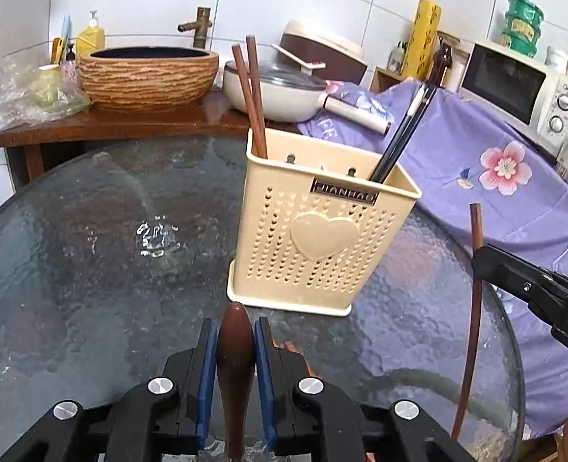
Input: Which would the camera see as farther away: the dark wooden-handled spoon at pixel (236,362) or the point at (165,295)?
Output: The point at (165,295).
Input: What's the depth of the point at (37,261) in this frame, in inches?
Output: 10.5 in.
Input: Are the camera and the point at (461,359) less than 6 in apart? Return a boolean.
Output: False
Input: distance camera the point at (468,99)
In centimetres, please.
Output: 86.7 cm.
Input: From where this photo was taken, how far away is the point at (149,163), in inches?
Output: 19.3 in.
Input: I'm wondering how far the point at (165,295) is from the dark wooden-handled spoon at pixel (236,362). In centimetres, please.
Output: 20.7 cm.
